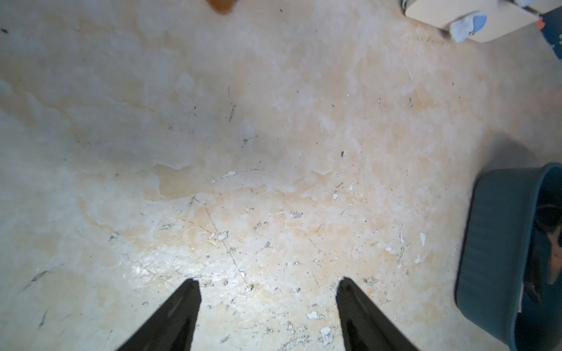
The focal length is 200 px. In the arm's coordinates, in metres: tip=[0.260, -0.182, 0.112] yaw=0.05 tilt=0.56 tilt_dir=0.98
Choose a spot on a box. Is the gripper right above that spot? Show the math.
Box: at (499, 243)
Where the gripper would land: (237, 230)
Error right in the image ≈ 0.339 m
Error up in the image ≈ -0.040 m
Image right, in the arm's axes = (cos(yaw), sin(yaw)) = (cos(0.05), sin(0.05)) = (0.999, 0.050)
Image up, in the arm's axes = (-sin(yaw), cos(yaw)) = (-0.050, 0.999)
Move = error right * image right + error up * image up = 0.339 * (0.999, 0.050) + (-0.040) * (-0.050, 0.999) = (0.341, -0.023) m
New position = tip + move = (0.260, -0.182) + (0.341, -0.023) = (0.601, -0.205) m
Length of the move = sqrt(0.341^2 + (-0.023)^2) = 0.342 m
Lined up (within 0.02 m)? 0.342 >= 0.02, so no
